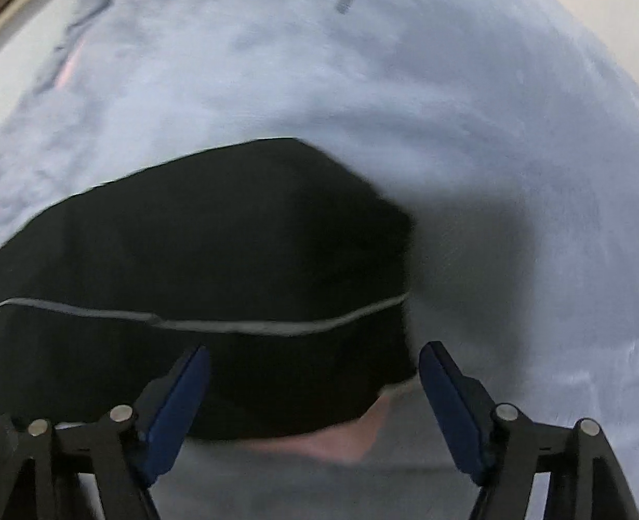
closer: the spot at pixel (131,396) or the spot at pixel (536,358): The spot at pixel (536,358).
true distance the spot at pixel (438,167) to the spot at pixel (185,459): 244 millimetres.
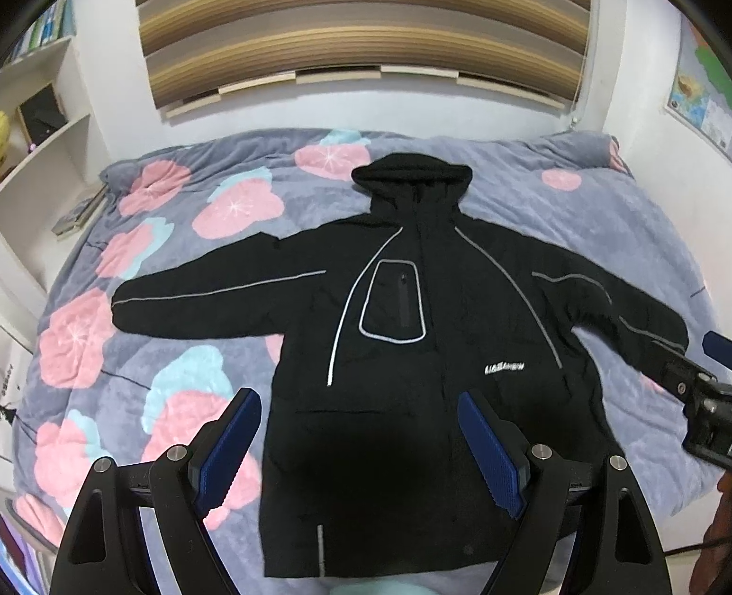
closer: the spot at pixel (497,492) or the spot at pixel (570,215): The spot at pixel (497,492).
true distance the spot at pixel (497,492) to the spot at pixel (543,324): 481 millimetres.
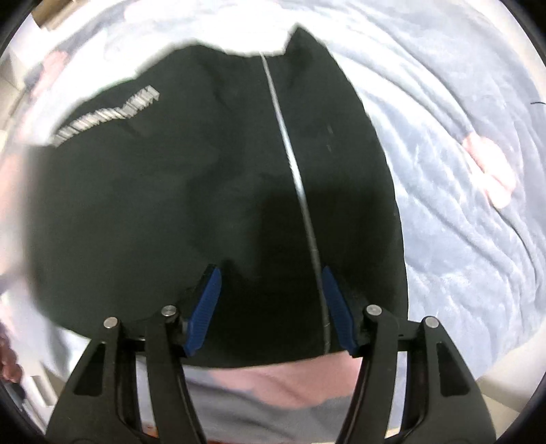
closer: the spot at pixel (343,152) or the spot at pixel (429,221): The spot at pixel (343,152).
true distance the spot at pixel (201,314) to the spot at pixel (429,221): 223 millimetres.
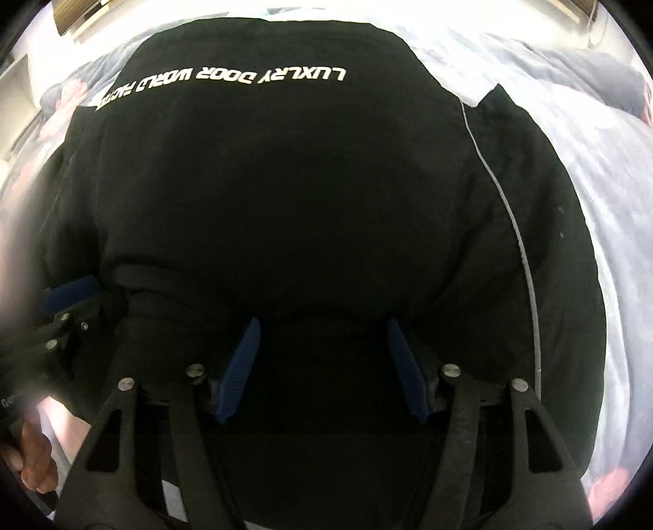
true distance the spot at pixel (261,234) to the spot at pixel (203,126): 63 millimetres.
